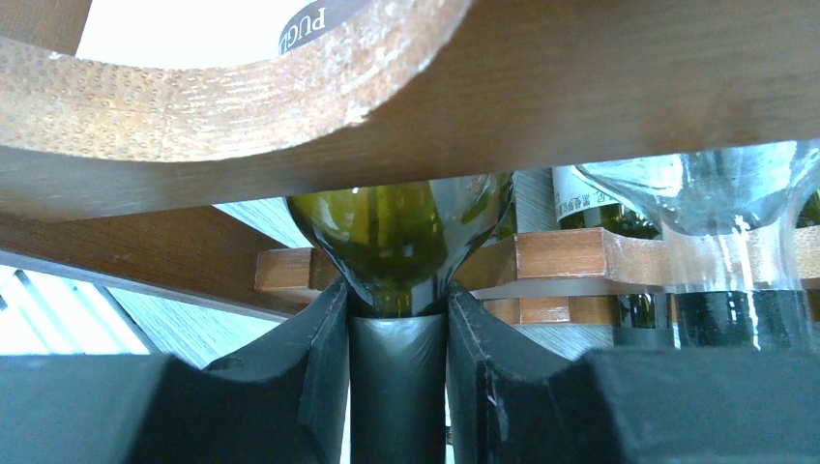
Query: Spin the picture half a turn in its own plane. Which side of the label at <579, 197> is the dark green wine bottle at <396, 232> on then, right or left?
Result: right
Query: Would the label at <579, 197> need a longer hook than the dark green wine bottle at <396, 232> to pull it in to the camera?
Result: yes
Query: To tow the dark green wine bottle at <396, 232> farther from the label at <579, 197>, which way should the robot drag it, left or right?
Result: left
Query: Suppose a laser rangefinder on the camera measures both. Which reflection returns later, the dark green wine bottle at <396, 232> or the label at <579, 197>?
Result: the label
